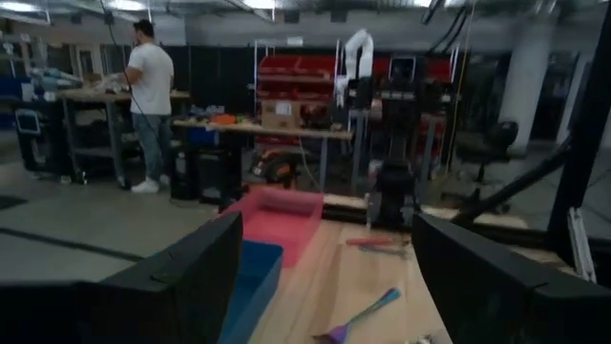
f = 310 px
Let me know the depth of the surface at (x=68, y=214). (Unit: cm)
I'd say 267.7 centimeters.

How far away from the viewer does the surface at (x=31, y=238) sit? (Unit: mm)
2287 millimeters, roughly.

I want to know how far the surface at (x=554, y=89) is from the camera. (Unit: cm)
Estimated at 421.2 centimeters.

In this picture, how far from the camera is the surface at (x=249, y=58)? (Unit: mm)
Somewhere near 4133 millimeters.

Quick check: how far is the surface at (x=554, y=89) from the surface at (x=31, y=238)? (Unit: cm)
I'd say 601.9 centimeters.

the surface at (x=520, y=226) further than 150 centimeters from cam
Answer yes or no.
no

